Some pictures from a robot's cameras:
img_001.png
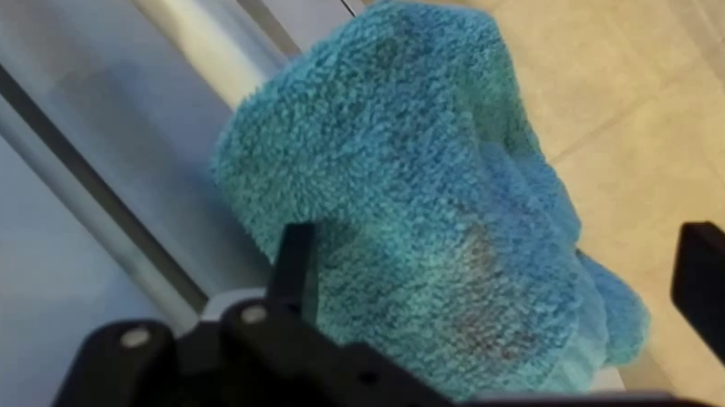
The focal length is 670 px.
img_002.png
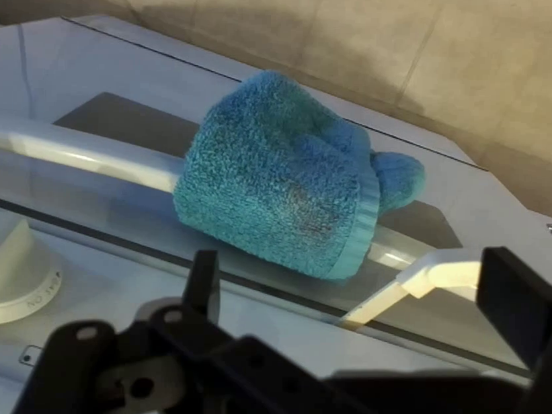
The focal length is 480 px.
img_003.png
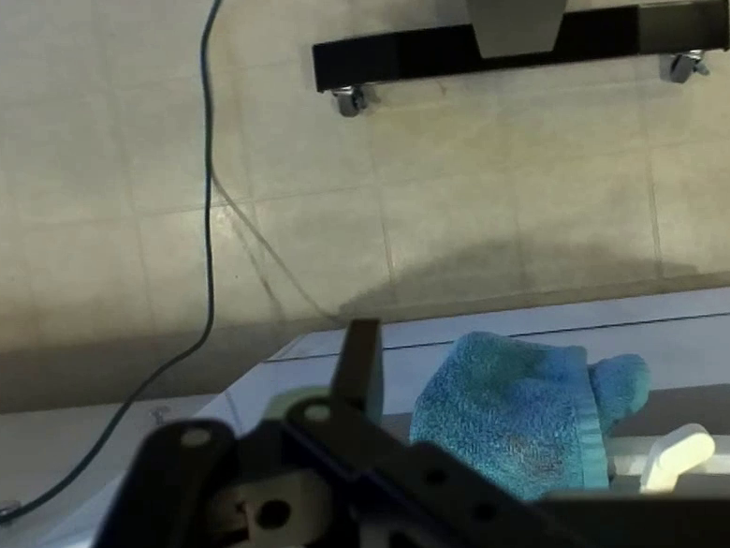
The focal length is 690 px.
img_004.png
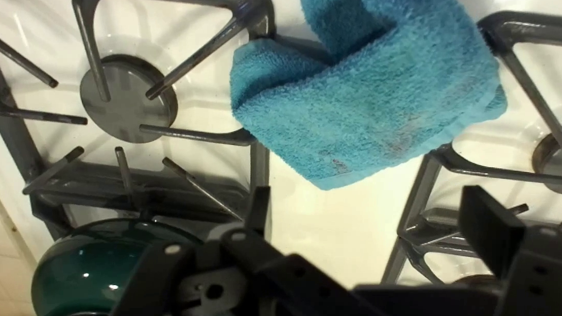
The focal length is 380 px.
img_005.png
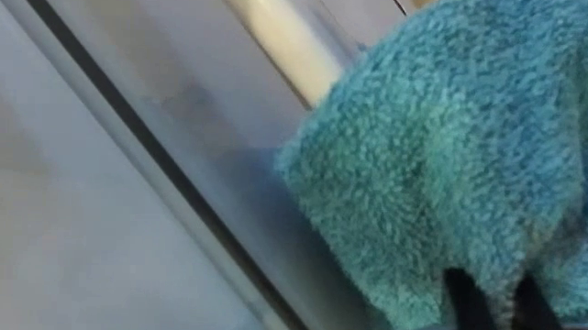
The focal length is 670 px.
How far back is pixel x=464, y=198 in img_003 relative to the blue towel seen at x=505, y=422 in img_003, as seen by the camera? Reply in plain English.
That's about 0.725 meters.
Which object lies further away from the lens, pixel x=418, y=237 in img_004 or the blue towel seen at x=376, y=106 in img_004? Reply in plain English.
I'd go with pixel x=418, y=237 in img_004.
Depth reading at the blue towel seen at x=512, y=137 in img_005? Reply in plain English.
About 0.154 meters.
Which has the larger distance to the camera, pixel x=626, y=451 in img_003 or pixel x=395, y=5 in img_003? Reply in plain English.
Looks like pixel x=395, y=5 in img_003.
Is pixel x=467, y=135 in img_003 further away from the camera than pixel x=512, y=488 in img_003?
yep
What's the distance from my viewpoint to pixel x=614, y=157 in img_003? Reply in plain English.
1.071 meters or so.
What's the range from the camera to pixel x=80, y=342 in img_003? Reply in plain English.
The camera is 1.363 meters from pixel x=80, y=342 in img_003.
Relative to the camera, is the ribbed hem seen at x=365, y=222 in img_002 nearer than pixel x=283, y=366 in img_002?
nope
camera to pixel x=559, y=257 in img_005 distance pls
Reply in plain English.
That's 0.153 meters.
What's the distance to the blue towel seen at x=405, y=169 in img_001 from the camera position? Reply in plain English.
Somewhere near 0.164 meters.
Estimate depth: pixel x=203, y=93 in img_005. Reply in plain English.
0.219 meters, roughly.
